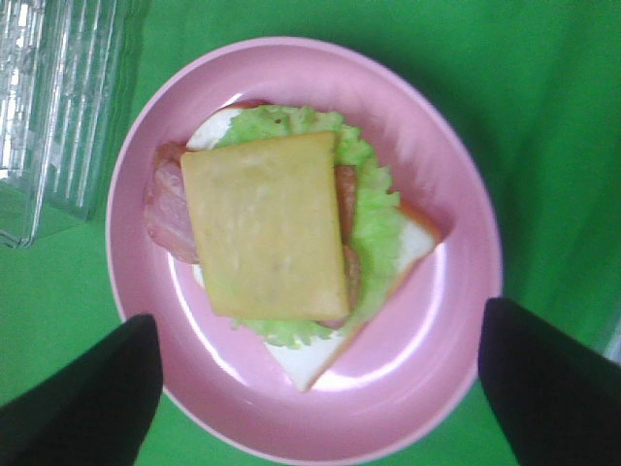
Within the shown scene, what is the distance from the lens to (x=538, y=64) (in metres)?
0.204

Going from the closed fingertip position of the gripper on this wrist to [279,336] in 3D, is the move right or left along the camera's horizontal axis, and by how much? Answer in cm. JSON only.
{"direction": "left", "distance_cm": 2.0}

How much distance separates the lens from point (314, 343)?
0.243 meters

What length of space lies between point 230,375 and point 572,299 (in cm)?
18.3

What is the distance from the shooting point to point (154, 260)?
0.286 m

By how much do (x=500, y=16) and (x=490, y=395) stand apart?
16.1 centimetres

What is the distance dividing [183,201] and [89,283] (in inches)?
4.66

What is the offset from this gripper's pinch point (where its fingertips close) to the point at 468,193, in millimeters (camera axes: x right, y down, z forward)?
(60, -48, 83)

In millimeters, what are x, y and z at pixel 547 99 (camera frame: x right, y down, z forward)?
(99, -49, 205)

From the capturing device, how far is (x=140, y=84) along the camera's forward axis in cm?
28.6

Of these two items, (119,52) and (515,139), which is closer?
(515,139)

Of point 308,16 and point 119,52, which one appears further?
point 119,52

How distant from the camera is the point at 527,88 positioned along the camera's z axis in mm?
207

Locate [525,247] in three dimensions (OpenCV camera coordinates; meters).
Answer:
(0.096, 0.014, 0.218)

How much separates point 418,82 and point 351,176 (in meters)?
0.055

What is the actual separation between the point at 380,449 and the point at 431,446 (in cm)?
3.8

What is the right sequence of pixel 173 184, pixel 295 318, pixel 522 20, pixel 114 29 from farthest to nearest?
1. pixel 114 29
2. pixel 173 184
3. pixel 295 318
4. pixel 522 20

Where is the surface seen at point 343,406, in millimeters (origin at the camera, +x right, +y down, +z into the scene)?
(17, 100, 257)

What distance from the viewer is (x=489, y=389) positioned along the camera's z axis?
0.378ft

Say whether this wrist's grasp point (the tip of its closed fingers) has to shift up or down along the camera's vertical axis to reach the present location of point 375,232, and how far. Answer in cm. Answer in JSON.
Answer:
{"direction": "up", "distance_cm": 3.2}

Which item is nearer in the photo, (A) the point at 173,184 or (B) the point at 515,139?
(B) the point at 515,139

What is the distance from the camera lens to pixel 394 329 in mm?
245

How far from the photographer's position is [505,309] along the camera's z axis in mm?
111

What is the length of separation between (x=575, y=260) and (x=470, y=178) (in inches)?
2.61

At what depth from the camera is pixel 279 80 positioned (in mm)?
235

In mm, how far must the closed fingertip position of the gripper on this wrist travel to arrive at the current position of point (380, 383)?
143

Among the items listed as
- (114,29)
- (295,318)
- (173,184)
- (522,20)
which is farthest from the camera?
(114,29)
